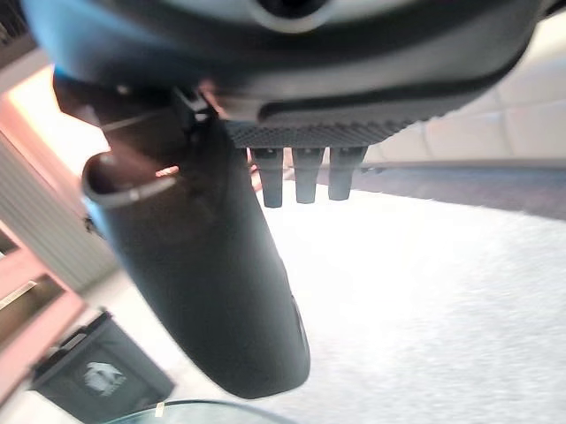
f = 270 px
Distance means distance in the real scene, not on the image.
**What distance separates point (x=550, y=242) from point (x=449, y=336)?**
28.9cm

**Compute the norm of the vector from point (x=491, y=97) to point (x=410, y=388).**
77.2cm

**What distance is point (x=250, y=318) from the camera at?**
8.1cm

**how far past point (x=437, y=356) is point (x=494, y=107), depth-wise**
26.1cm

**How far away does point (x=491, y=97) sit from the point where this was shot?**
73.8cm

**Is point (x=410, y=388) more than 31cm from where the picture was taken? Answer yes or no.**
yes

